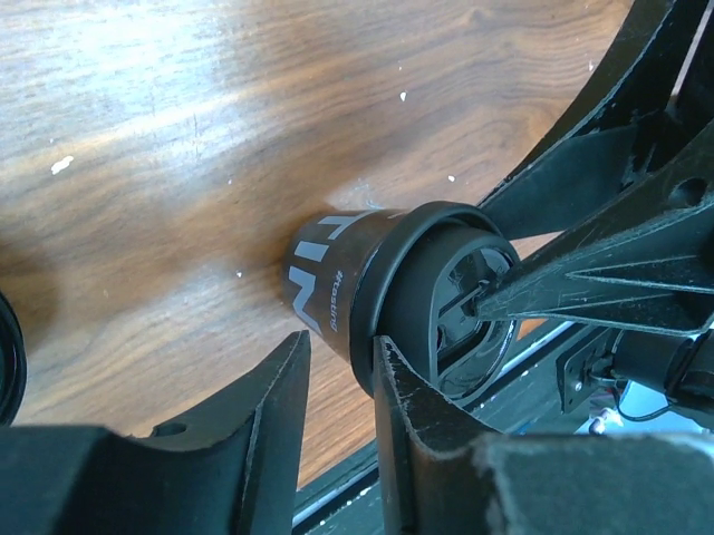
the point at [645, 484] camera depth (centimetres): 3
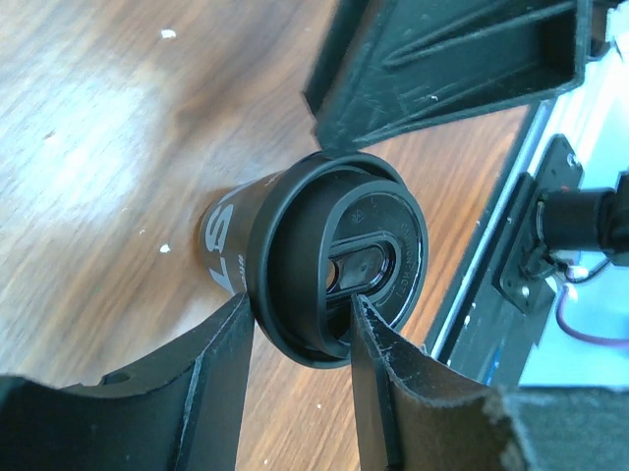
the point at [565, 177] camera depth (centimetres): 43
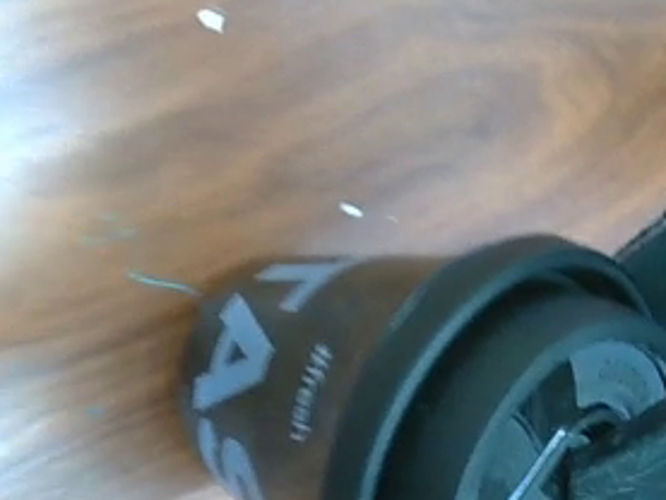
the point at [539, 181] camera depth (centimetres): 31
